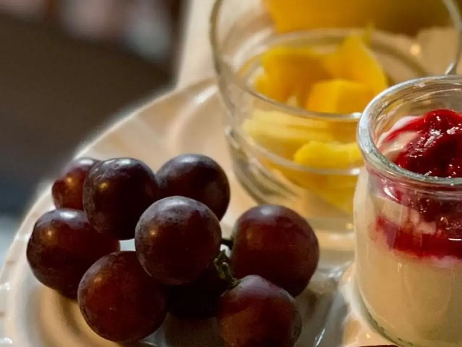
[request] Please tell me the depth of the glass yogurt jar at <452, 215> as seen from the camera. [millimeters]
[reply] around 495 mm
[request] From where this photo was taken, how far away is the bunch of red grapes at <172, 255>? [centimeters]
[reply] around 49.6 cm
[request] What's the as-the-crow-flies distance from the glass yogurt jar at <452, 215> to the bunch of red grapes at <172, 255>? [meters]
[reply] around 0.084 m
